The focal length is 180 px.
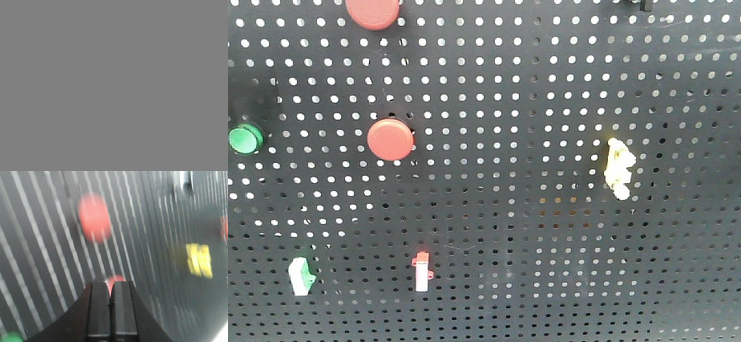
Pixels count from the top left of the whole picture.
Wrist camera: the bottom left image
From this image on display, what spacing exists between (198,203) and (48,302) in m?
0.348

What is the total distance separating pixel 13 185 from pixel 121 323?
0.171 m

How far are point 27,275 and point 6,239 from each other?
44 mm

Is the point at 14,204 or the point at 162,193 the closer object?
the point at 14,204

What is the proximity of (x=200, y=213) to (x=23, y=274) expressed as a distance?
0.362 metres

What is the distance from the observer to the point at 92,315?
0.262ft

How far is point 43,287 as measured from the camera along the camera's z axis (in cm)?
20.0

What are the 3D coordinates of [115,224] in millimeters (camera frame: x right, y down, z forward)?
(8, -35, 252)

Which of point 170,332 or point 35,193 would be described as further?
point 170,332

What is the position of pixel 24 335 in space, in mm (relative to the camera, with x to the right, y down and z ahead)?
(-93, 94, 191)

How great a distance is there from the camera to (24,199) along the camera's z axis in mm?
183

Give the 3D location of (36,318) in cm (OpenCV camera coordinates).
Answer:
(-8.3, 7.8, 19.7)

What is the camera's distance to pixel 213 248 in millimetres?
428

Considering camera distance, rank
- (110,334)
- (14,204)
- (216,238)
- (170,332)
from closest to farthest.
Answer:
(110,334), (14,204), (170,332), (216,238)

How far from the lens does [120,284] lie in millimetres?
104

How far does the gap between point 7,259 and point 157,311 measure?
259 mm

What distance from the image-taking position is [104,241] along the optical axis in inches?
9.60

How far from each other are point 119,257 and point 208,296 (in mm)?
308

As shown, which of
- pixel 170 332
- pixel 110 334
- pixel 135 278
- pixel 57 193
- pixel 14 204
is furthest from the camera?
pixel 170 332

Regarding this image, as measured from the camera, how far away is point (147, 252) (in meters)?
0.298

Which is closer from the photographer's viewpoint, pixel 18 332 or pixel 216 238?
pixel 18 332

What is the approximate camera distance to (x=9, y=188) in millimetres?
173

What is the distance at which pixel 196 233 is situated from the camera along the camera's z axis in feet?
1.248
